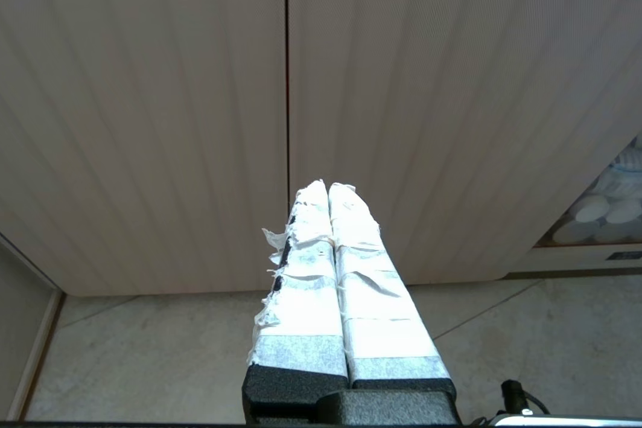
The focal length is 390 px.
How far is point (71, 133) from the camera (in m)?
0.419
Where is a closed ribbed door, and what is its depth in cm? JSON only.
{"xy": [390, 119], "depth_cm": 42.8}
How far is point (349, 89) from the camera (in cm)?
39.2
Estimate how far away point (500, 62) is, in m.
0.377
